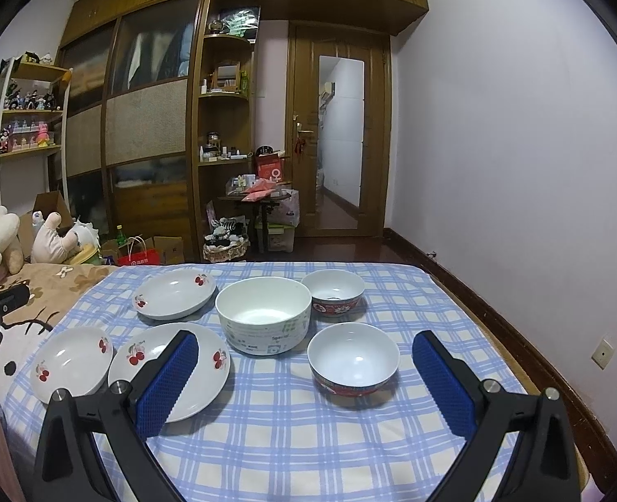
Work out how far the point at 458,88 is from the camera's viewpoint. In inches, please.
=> 44 in
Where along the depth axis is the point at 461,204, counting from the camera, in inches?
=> 51 in
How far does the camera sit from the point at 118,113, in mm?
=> 1136 mm
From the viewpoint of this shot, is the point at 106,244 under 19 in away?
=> no
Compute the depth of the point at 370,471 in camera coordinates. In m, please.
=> 0.17 m
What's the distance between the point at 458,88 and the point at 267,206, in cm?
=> 143 cm
